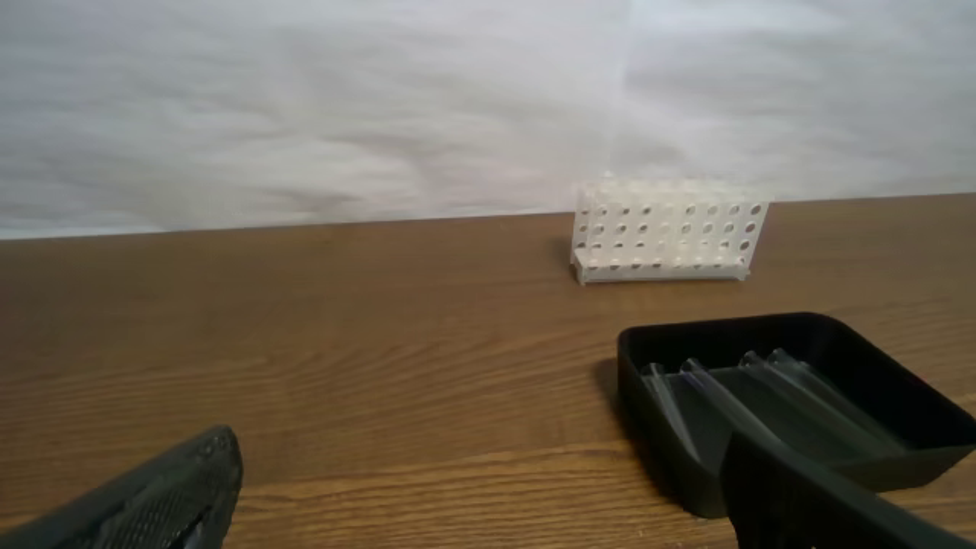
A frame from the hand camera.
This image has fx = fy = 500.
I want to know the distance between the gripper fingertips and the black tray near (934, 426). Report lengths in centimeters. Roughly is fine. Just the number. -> 36
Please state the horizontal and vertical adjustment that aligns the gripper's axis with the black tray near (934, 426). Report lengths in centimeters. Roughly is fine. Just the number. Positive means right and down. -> [28, 14]
